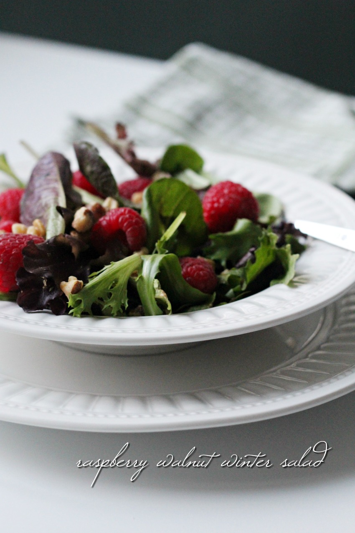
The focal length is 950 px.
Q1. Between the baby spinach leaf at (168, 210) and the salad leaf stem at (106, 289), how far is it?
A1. 2.5 in

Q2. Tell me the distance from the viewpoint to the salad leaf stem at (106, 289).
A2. 13.5 in

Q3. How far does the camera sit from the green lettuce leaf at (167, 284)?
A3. 13.7 in

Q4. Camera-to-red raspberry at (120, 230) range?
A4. 14.7 in

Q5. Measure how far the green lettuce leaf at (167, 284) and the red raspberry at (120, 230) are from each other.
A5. 1.5 in

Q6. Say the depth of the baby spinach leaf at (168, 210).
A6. 15.5 in

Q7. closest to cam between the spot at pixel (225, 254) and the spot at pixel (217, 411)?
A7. the spot at pixel (217, 411)

